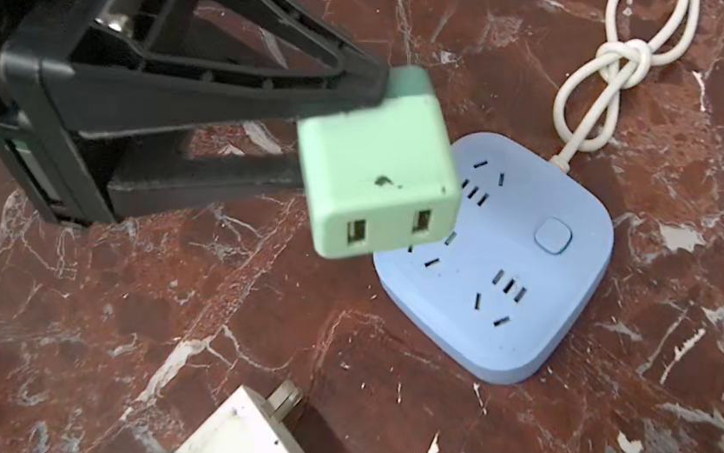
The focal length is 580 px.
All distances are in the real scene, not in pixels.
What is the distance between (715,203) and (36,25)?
30.2 cm

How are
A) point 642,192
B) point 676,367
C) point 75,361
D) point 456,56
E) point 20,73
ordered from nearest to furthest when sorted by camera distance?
point 20,73
point 676,367
point 642,192
point 75,361
point 456,56

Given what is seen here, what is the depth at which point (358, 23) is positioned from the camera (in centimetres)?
40.0

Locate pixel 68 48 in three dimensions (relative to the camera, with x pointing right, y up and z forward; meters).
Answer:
(-0.066, 0.039, 0.139)

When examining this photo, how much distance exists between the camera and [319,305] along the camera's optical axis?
0.32 m

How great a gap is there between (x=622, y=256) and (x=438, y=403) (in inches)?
4.53

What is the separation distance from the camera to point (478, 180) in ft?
0.96

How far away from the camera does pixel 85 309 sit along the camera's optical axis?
356mm

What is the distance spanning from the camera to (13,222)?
1.295 ft

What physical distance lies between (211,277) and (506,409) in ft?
0.57

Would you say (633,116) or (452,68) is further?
(452,68)

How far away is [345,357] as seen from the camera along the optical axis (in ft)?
1.01

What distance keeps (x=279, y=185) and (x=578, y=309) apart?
0.503ft

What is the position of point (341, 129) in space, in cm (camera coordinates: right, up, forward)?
(-0.5, 2.5, 15.9)

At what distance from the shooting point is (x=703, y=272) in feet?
0.92

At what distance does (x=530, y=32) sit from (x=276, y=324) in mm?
229

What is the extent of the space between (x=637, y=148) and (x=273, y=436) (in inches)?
9.12

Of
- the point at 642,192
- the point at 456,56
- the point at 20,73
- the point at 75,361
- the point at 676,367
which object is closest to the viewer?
the point at 20,73

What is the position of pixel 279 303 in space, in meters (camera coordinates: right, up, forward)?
(-0.042, -0.037, 0.328)

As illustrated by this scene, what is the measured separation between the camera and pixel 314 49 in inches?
6.58

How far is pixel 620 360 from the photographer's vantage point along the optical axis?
0.897 feet

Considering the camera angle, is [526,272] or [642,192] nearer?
[526,272]

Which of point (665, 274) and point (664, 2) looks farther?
point (664, 2)
